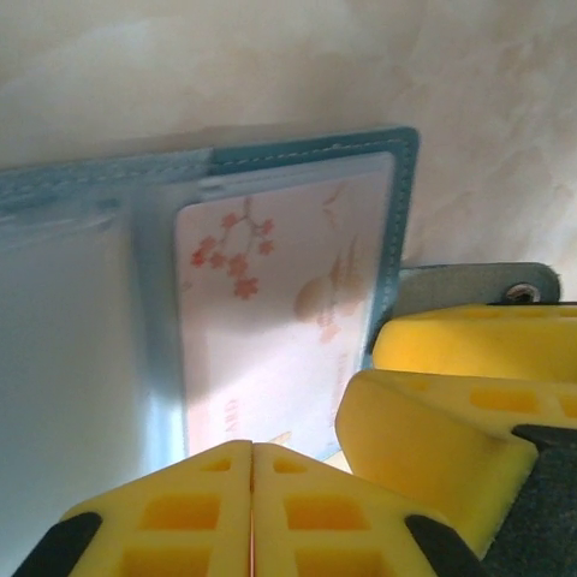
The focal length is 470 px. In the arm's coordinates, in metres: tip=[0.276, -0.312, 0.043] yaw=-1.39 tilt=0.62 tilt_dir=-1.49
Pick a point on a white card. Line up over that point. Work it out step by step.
White card: at (277, 265)
Where the gripper would land: (197, 401)
Error right in the picture ≈ 0.022 m
Error up in the picture ≈ 0.028 m
Picture right, in the arm's axes = (cos(yaw), sin(yaw)) = (cos(-1.39), sin(-1.39)) = (0.180, -0.984)
Picture up, in the arm's axes = (-sin(yaw), cos(yaw)) = (0.984, 0.180)
Move = error right × picture right + error up × picture up = 0.022 × (0.180, -0.984) + 0.028 × (0.984, 0.180) = (0.032, -0.017) m
New position = tip + move = (0.276, -0.312) + (0.032, -0.017) = (0.308, -0.329) m
Distance to move = √(0.032² + (-0.017)²) = 0.036 m
Lined up before moving (within 0.02 m)? 0.036 ≥ 0.02, so no
